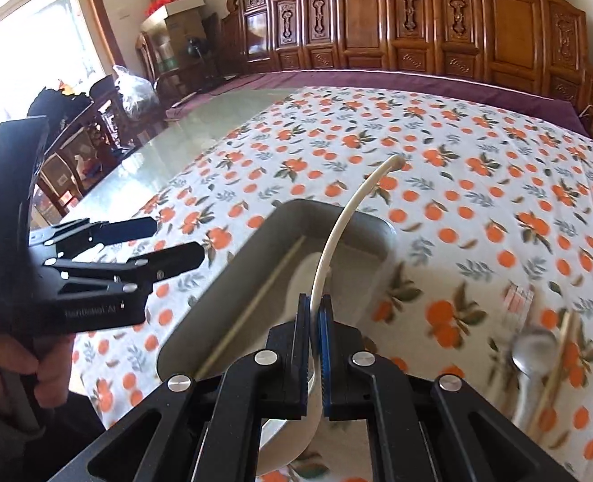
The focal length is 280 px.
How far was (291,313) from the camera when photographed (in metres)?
0.24

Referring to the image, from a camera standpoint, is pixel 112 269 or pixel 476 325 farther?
pixel 476 325

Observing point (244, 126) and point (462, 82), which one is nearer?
point (244, 126)

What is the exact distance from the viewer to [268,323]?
0.24m

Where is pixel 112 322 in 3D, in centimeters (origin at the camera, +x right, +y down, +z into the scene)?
(-9.0, 4.0, 11.0)

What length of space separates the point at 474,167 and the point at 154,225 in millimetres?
395

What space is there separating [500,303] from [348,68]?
133.9 centimetres

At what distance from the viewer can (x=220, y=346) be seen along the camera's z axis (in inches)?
9.33

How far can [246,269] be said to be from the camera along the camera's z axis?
25.3 centimetres

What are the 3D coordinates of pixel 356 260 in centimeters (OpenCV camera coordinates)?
(5.8, 1.9, 26.7)

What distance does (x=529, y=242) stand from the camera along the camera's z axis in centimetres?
22.2

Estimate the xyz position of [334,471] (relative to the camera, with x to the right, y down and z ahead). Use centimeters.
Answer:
(2.4, 16.6, 14.7)

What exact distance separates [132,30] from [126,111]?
0.76 metres

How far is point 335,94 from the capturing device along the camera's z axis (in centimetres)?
60.7

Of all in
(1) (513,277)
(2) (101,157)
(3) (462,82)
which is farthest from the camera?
(2) (101,157)

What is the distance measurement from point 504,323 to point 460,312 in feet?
0.14

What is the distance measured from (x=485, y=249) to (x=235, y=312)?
10.09 inches

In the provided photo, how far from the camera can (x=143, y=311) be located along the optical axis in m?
0.12

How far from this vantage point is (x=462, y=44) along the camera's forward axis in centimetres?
77.4

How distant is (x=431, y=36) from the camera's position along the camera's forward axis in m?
0.84

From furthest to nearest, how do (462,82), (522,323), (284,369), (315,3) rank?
(315,3) > (462,82) > (522,323) > (284,369)

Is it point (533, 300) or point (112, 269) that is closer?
point (112, 269)

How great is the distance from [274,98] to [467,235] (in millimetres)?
628
